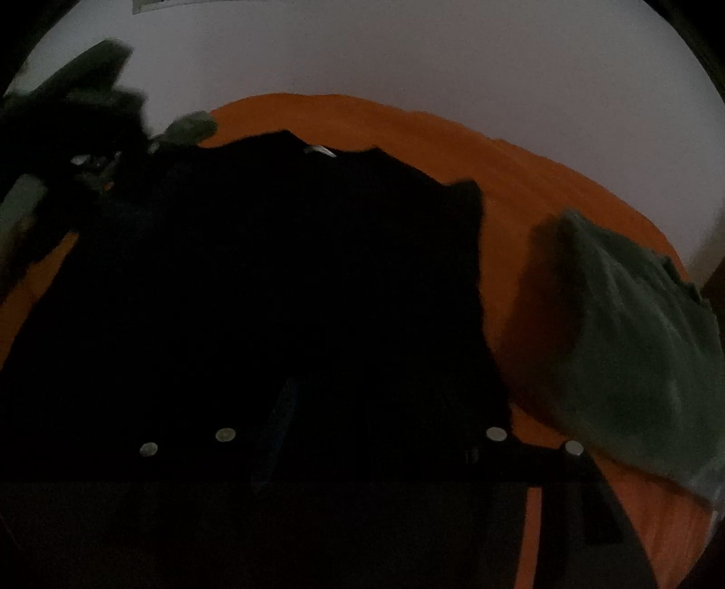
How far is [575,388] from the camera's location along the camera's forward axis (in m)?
0.158

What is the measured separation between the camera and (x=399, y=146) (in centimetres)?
39.0

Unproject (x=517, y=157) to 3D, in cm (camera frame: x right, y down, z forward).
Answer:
(30.9, -29.8, 43.1)

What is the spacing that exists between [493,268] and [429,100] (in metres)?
0.603

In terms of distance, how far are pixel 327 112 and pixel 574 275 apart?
0.529 meters

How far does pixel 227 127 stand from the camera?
0.421 m

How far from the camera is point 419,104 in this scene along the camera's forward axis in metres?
0.572

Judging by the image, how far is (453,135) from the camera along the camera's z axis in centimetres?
43.6

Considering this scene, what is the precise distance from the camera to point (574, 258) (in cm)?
20.8

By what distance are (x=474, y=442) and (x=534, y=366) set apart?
0.143 meters

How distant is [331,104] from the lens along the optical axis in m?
0.497

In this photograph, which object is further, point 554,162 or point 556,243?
point 554,162

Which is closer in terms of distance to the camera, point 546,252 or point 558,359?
point 558,359

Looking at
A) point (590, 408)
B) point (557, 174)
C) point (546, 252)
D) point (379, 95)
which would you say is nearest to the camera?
point (590, 408)

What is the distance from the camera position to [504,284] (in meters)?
0.217

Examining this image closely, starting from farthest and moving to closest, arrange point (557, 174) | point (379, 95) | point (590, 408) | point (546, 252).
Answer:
point (379, 95) > point (557, 174) > point (546, 252) > point (590, 408)

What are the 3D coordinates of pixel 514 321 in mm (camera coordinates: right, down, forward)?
(120, 12, 197)

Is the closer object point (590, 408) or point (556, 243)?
point (590, 408)

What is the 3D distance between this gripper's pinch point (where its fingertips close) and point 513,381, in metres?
0.121

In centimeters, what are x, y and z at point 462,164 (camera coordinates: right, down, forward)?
(15.5, -22.0, 37.0)

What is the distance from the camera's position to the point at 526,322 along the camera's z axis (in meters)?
0.194

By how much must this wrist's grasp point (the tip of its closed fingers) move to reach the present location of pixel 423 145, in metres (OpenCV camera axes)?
(0.101, -0.306, 0.271)

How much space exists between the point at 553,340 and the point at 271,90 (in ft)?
3.041

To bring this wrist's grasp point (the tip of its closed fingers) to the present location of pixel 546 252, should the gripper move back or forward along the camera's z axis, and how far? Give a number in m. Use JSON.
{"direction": "forward", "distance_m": 0.105}

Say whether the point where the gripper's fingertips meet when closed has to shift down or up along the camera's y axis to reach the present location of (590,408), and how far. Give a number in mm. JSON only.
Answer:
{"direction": "down", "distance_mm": 42}

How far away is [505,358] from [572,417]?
7.8cm

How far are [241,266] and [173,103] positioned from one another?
2.856 feet
